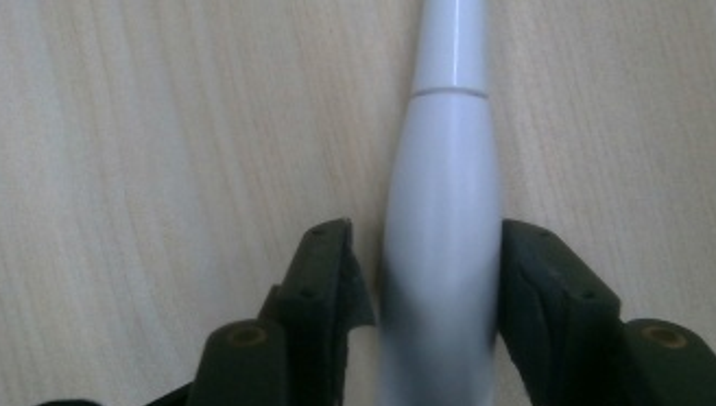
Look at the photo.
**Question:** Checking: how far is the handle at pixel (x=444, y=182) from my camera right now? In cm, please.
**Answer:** It's 8.4 centimetres away.

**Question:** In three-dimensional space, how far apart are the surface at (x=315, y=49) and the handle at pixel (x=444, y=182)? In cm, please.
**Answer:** roughly 5.0 centimetres

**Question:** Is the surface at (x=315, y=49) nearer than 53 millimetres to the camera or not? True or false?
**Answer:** False

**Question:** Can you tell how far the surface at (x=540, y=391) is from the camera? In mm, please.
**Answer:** Roughly 72 millimetres from the viewpoint.

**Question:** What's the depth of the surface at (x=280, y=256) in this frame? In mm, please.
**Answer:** The camera is 115 millimetres from the surface at (x=280, y=256).

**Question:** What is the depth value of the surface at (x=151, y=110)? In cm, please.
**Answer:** Looks like 11.5 centimetres.

